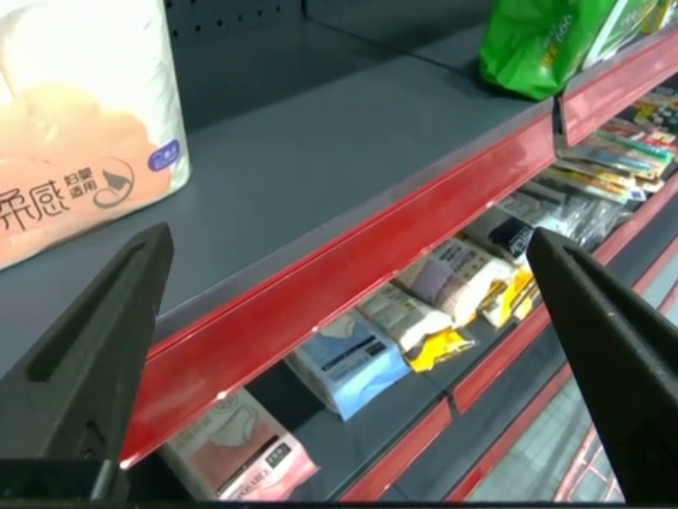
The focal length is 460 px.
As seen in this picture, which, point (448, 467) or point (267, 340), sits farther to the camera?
point (448, 467)

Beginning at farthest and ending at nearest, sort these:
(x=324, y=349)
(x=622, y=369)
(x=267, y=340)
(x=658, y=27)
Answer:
1. (x=324, y=349)
2. (x=658, y=27)
3. (x=267, y=340)
4. (x=622, y=369)

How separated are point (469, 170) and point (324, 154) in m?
0.096

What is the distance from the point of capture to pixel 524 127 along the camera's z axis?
342 mm

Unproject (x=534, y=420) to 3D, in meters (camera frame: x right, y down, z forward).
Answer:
(0.450, 0.384, 1.083)

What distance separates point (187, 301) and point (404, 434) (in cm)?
48.4

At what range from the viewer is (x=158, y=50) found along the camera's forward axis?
219 millimetres

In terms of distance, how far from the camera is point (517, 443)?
109.8 centimetres

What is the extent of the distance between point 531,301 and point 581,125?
41.7cm

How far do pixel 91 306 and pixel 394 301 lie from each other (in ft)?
2.093

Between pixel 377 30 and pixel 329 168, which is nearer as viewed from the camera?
pixel 329 168

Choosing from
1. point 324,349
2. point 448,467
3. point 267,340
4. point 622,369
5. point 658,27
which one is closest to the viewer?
point 622,369

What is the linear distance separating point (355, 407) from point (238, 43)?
45.8 cm

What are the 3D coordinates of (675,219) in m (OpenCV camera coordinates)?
(0.962, -0.099, 1.365)

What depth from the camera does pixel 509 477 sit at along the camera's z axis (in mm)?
1047

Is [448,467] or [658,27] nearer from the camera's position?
[658,27]

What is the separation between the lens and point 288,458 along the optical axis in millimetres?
538

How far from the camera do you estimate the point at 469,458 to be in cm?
95.4

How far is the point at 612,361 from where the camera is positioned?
0.092m

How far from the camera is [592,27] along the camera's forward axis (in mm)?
326

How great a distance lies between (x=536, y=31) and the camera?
13.37 inches

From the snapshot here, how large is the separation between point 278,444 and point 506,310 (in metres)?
0.404

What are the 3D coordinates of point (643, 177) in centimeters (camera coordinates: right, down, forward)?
(63.3, -16.0, 99.3)
